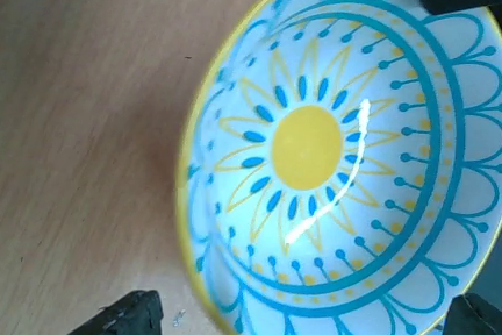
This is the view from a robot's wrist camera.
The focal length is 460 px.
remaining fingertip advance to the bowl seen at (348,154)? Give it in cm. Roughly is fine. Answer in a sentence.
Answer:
The forward offset of the bowl seen at (348,154) from the gripper's fingertips along the tool axis is 9 cm.
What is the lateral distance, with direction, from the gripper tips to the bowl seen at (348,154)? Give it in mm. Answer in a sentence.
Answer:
Seen from the wrist camera, the bowl seen at (348,154) is offset from the fingertips by 17 mm to the right.
